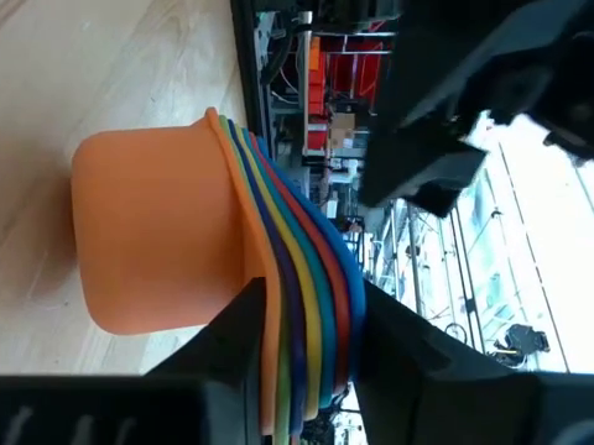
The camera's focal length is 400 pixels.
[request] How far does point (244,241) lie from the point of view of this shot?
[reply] 117 mm, roughly.
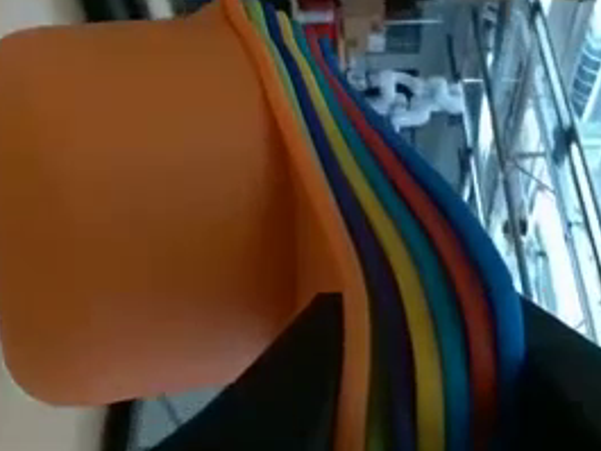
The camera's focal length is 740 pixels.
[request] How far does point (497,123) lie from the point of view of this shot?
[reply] 5366 mm, roughly.
